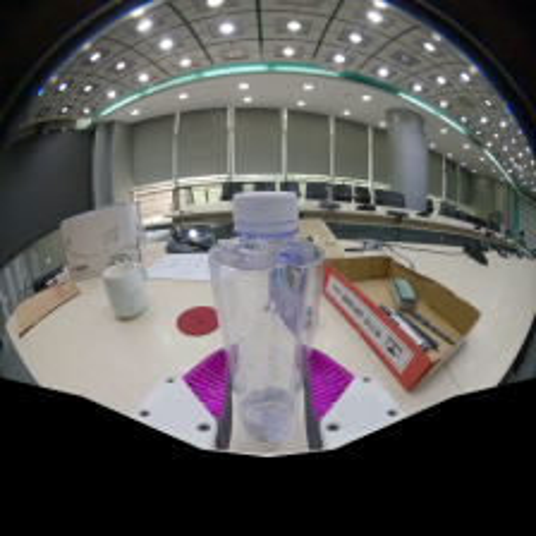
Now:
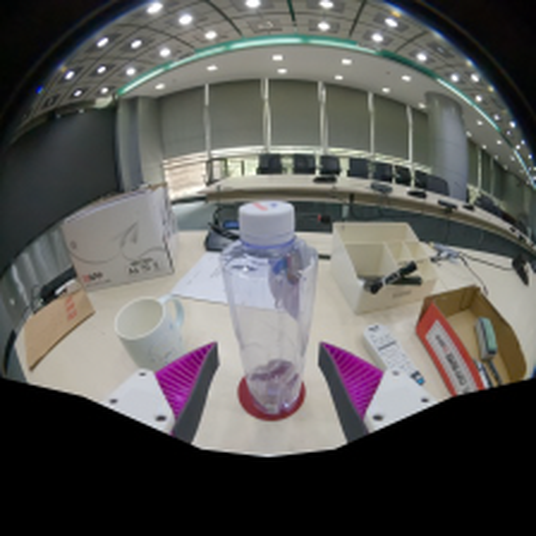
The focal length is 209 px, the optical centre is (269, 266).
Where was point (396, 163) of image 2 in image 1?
[355, 185]
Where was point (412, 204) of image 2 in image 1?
[360, 217]
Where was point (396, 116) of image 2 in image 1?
[356, 137]
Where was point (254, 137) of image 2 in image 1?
[219, 166]
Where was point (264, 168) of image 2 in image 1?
[226, 196]
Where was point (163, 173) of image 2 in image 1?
[132, 200]
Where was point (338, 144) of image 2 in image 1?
[298, 170]
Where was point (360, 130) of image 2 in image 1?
[319, 155]
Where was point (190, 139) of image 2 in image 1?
[158, 168]
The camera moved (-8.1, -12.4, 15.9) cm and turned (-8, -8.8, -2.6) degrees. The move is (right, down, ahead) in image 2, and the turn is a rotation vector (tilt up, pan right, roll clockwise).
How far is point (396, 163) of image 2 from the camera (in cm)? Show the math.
In image 1: (355, 185)
Lens distortion: too large to triangulate
Depth ≈ 443.5 cm
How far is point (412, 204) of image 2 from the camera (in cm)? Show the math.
In image 1: (360, 217)
Lens distortion: too large to triangulate
Depth ≈ 140.8 cm
